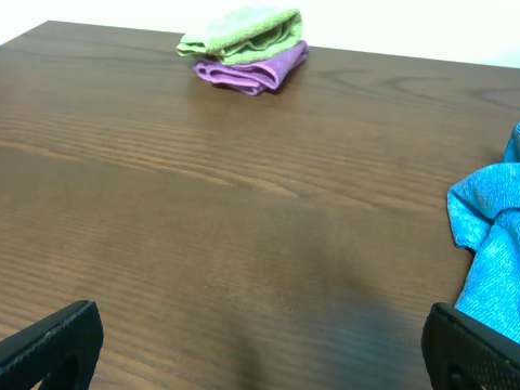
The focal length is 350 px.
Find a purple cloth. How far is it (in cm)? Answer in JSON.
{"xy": [250, 77], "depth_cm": 43.9}
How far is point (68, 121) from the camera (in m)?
0.410
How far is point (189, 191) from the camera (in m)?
0.329
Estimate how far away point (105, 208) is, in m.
0.312
